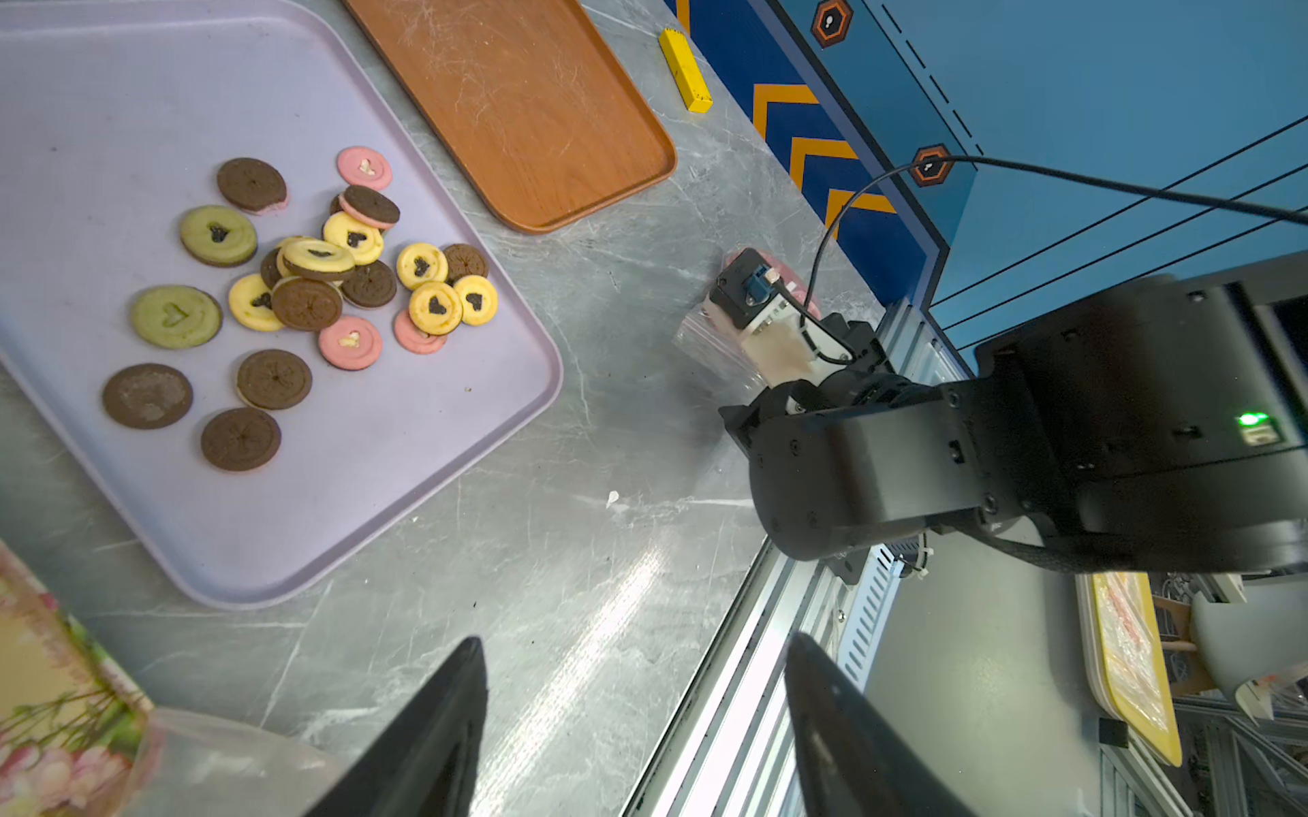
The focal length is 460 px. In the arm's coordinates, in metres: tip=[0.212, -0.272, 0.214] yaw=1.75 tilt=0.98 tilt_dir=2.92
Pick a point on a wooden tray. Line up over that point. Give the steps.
Wooden tray: pixel (520, 86)
Spot straight below the gripper: (460, 627)
Error right in the image ≈ -0.009 m, after correcting for the viewing angle (in raw pixels, the point is right of the landing spot)
Error up in the image ≈ 0.394 m
Image right, in the arm's axes = (cos(yaw), sin(yaw)) = (cos(1.75), sin(1.75)) = (-0.178, 0.984)
Image up, in the arm's axes = (-sin(yaw), cos(yaw)) = (-0.984, -0.178)
Move = error right * image right + error up * image up = -0.009 * (-0.178, 0.984) + 0.394 * (-0.984, -0.178) = (-0.386, -0.079) m
New position = tip + move = (0.212, -0.272) + (-0.386, -0.079) = (-0.174, -0.351) m
Distance to move = sqrt((-0.386)^2 + (-0.079)^2) = 0.394 m
Lined up before moving (within 0.02 m)? 0.394 >= 0.02, so no
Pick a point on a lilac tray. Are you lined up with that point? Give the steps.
Lilac tray: pixel (157, 89)
Spot straight below the gripper: (460, 627)
Error right in the image ≈ -0.202 m
Error up in the image ≈ 0.262 m
Image right, in the arm's axes = (cos(yaw), sin(yaw)) = (cos(1.75), sin(1.75)) = (-0.178, 0.984)
Image up, in the arm's axes = (-sin(yaw), cos(yaw)) = (-0.984, -0.178)
Move = error right * image right + error up * image up = -0.202 * (-0.178, 0.984) + 0.262 * (-0.984, -0.178) = (-0.222, -0.245) m
New position = tip + move = (0.212, -0.272) + (-0.222, -0.245) = (-0.010, -0.517) m
Distance to move = sqrt((-0.222)^2 + (-0.245)^2) = 0.331 m
Lined up (within 0.02 m)? 0.331 >= 0.02, so no
